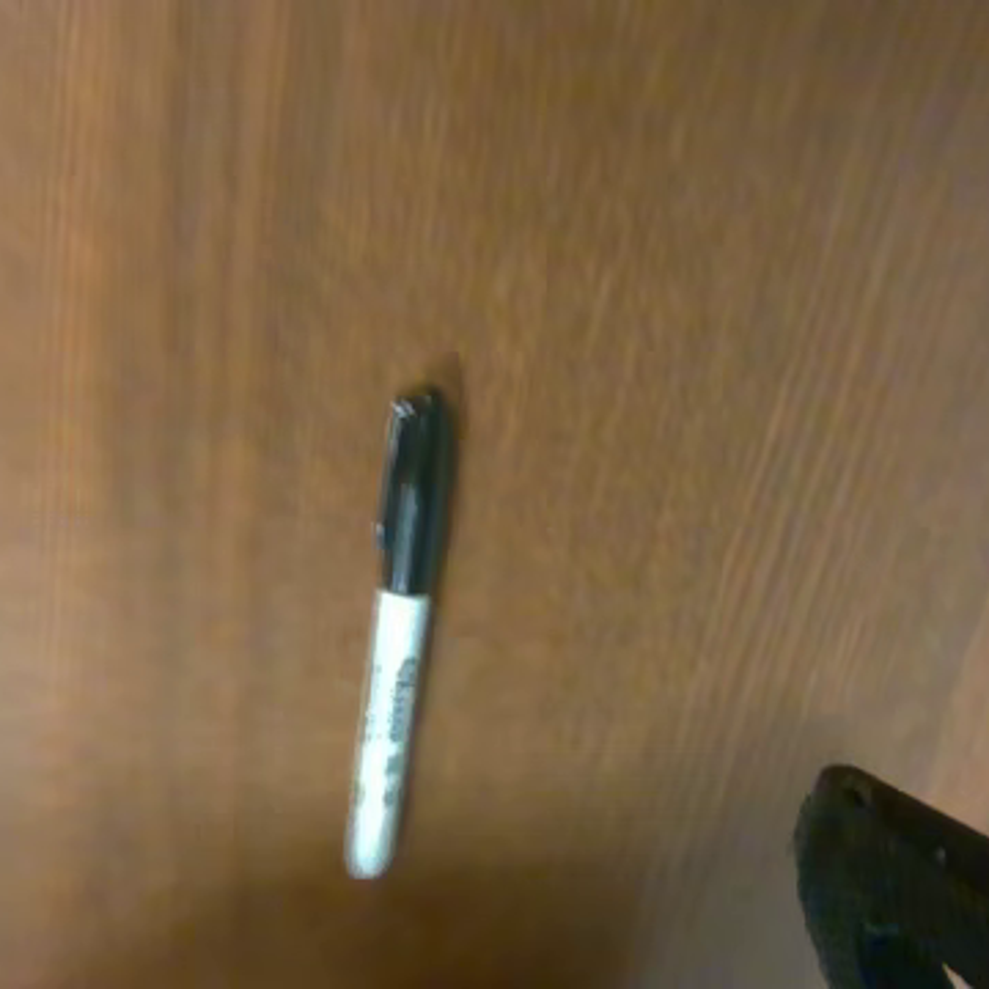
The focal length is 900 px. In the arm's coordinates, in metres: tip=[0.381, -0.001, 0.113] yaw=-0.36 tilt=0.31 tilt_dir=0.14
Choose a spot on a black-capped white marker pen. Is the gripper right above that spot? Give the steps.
Black-capped white marker pen: at (416, 457)
Spot straight below the gripper: (225, 476)
Error right in the picture ~ 0.045 m
Error up in the picture ~ 0.004 m
Picture right, in the arm's axes = (cos(yaw), sin(yaw)) = (cos(-0.36), sin(-0.36)) = (0.936, -0.352)
Picture up, in the arm's axes = (-sin(yaw), cos(yaw)) = (0.352, 0.936)
Move = error right * picture right + error up * picture up = 0.045 * (0.936, -0.352) + 0.004 * (0.352, 0.936) = (0.044, -0.012) m
New position = tip + move = (0.381, -0.001) + (0.044, -0.012) = (0.425, -0.013) m
Length of the move = sqrt(0.044**2 + (-0.012)**2) = 0.046 m
Lined up (within 0.02 m)? 0.046 >= 0.02, so no
